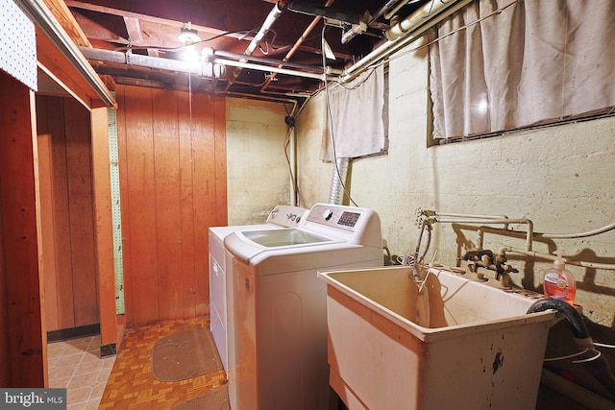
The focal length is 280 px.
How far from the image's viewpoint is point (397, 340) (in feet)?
2.45

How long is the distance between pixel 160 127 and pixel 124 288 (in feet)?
5.16

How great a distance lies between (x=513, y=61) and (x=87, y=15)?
2398mm

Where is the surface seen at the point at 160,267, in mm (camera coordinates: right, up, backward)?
(-1445, -616, -2779)

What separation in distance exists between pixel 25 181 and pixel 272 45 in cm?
155

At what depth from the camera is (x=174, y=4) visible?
5.16 feet

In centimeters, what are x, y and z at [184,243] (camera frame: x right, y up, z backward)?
(-125, -39, -284)

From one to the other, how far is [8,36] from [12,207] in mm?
652

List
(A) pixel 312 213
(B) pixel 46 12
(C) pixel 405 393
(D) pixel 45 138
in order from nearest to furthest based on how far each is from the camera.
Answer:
1. (C) pixel 405 393
2. (B) pixel 46 12
3. (A) pixel 312 213
4. (D) pixel 45 138

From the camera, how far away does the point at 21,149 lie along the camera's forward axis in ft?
3.72

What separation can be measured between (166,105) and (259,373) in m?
2.54

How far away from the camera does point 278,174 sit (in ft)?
10.4

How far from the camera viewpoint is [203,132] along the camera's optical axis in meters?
2.85

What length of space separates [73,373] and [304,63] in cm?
290

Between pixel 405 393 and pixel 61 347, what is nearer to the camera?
pixel 405 393

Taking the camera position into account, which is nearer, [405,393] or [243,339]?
[405,393]

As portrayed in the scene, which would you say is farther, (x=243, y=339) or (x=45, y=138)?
(x=45, y=138)

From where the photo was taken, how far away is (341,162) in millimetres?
2236

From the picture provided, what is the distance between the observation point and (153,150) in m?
2.69

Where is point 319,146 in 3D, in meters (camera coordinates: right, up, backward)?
(0.11, 0.55, -2.66)

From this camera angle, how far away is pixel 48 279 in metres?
2.51

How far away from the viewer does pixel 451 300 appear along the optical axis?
118 centimetres

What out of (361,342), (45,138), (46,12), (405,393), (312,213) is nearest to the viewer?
(405,393)
